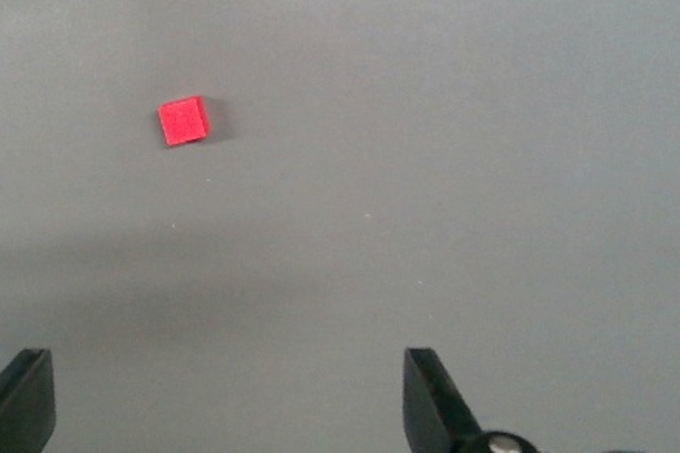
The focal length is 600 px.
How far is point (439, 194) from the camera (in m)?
0.577
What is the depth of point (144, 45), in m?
0.564
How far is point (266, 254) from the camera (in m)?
0.592
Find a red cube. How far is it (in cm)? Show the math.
Pixel: (184, 122)
Edges: (163, 127), (206, 115)
Span in pixels = √((206 − 163)² + (127 − 115)²) = 45 px
Real span ≈ 4.2 cm
Depth = focal length × real span / span in pixels = 600 × 4.2 / 45 = 56.0 cm
